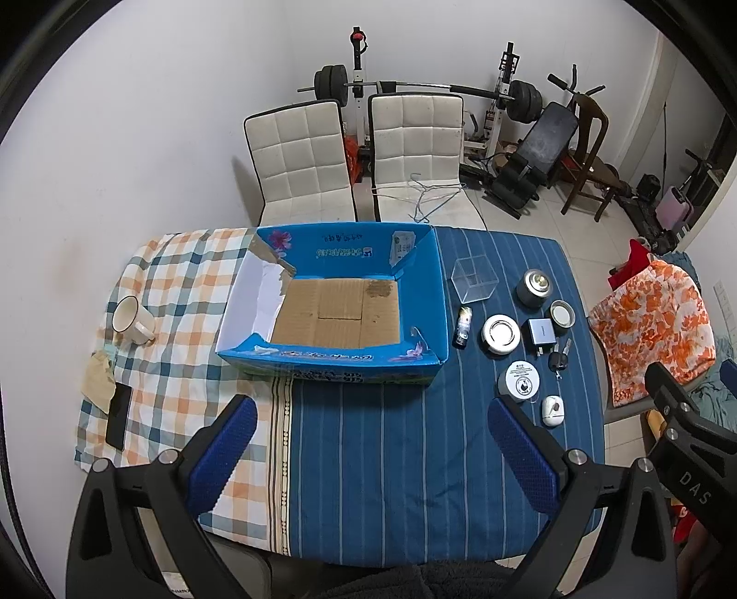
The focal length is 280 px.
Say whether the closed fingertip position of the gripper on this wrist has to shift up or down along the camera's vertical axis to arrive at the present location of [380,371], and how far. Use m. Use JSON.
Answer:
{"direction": "down", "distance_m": 0.045}

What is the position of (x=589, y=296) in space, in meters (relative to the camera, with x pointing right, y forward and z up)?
(1.289, 1.307, 0.100)

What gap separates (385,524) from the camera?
0.34 meters

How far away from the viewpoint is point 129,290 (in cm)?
51.7

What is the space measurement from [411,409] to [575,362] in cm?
34.7

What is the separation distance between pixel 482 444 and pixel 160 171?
1.08 m

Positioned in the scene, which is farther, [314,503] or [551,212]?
[551,212]

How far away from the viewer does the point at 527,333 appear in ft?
1.58

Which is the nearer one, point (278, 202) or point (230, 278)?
point (230, 278)

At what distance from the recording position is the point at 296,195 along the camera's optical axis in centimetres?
112.8

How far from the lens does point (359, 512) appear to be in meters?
0.35

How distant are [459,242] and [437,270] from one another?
217mm

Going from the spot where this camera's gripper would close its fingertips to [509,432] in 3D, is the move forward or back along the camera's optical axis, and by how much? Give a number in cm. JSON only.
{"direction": "back", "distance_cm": 3.9}

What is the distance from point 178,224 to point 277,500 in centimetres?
87.9

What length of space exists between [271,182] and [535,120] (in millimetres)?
1683

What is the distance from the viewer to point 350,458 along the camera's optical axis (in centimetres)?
39.1

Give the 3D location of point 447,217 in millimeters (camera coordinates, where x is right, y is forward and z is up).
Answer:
(291, 1019, 367)

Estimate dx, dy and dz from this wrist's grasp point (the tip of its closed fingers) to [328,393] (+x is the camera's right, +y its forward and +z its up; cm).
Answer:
(-7.1, 31.0, -9.5)

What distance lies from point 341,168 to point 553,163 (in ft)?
4.49

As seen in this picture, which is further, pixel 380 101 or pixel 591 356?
pixel 380 101

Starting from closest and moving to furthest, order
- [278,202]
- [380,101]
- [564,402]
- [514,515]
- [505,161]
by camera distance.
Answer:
1. [514,515]
2. [564,402]
3. [380,101]
4. [278,202]
5. [505,161]

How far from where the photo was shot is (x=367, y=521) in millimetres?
342

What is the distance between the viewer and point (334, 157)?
101.8 centimetres

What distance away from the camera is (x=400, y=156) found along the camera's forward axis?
3.410ft

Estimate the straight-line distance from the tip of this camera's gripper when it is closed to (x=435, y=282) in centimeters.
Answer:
31.1

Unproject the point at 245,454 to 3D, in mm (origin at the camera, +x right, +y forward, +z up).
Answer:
(-206, 387, -231)

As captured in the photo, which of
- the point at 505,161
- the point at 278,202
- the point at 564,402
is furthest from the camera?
the point at 505,161
